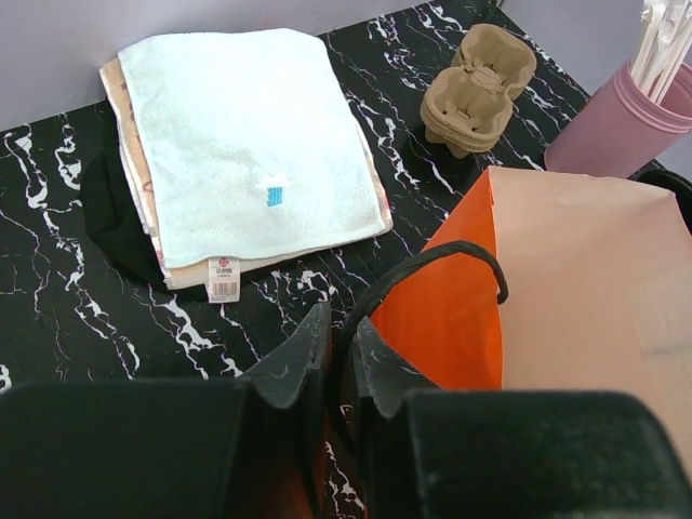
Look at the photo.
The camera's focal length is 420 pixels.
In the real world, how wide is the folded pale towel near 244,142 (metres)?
0.258 m

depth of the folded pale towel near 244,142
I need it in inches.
17.8 in

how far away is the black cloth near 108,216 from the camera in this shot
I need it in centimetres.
41.0 cm

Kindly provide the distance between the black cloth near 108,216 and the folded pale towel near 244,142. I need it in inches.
6.1 in

